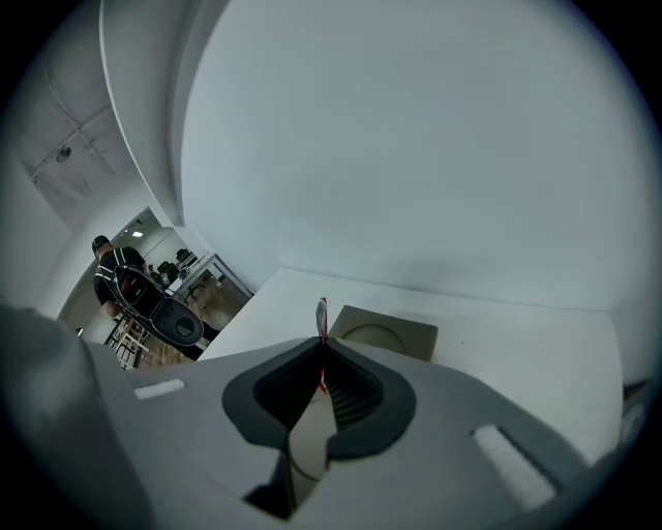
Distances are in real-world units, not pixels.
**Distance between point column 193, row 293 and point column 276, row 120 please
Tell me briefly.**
Around 489.1 centimetres, point to point.

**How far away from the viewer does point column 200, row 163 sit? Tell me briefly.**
Estimated at 36.8 centimetres.

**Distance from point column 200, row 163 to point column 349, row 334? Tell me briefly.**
It comes to 62.7 centimetres.

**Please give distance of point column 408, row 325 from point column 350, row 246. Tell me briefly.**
I get 16.4 centimetres.

